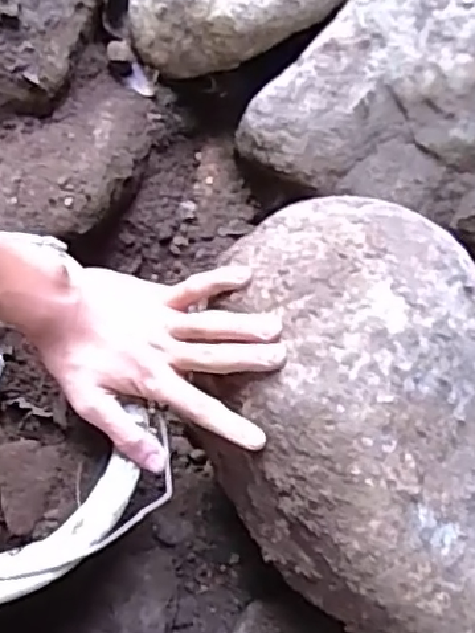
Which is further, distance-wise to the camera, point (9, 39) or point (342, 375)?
point (9, 39)

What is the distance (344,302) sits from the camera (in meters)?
0.441

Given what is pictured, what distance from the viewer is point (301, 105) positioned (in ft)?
1.930

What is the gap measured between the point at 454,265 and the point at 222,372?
0.148 metres

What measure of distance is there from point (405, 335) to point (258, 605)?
27.2 centimetres

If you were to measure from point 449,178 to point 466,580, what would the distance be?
0.910 feet

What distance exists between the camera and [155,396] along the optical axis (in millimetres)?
488

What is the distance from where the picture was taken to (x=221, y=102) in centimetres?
67.6

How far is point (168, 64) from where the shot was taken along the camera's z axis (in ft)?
2.156

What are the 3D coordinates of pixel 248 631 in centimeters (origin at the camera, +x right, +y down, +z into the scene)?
(0.7, 23.8, 57.6)

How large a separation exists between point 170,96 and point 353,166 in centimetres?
18.8

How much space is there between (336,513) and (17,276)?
0.748 feet

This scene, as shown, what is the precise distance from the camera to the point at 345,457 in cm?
42.7

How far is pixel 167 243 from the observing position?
0.677 metres

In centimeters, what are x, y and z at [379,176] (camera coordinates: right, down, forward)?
(10.0, -10.0, 58.3)

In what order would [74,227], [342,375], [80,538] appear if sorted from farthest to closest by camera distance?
[74,227], [80,538], [342,375]

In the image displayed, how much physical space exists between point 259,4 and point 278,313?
10.46 inches

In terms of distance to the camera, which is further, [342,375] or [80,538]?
[80,538]

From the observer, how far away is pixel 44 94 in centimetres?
61.2

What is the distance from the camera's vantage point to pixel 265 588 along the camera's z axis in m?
0.598

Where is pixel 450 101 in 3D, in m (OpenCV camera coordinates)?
(0.142, -0.146, 0.556)

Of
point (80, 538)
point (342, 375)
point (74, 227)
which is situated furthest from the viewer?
point (74, 227)
